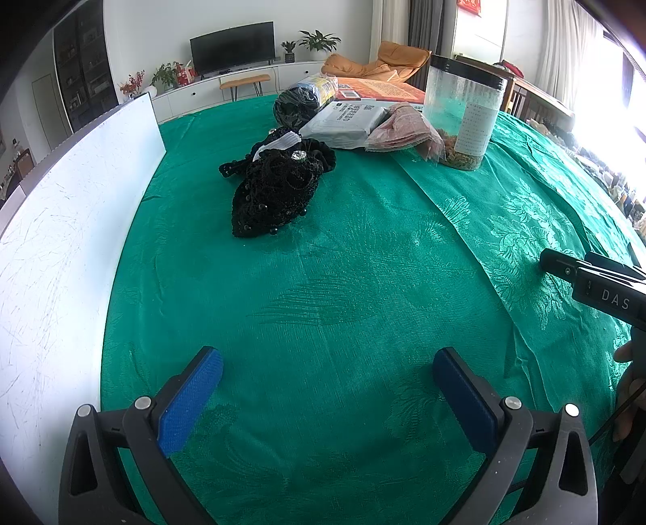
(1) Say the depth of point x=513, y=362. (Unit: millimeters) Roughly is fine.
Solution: The depth is 106 millimeters.
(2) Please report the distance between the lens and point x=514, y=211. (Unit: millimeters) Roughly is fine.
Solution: Roughly 185 millimeters from the viewpoint.
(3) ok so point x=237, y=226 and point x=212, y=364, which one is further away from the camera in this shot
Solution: Point x=237, y=226, it's more distant.
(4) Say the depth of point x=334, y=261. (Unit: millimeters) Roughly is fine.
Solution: Depth: 147 millimeters.
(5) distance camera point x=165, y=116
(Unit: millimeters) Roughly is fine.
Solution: It's 1828 millimeters away.
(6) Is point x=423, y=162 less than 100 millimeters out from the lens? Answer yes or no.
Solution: No
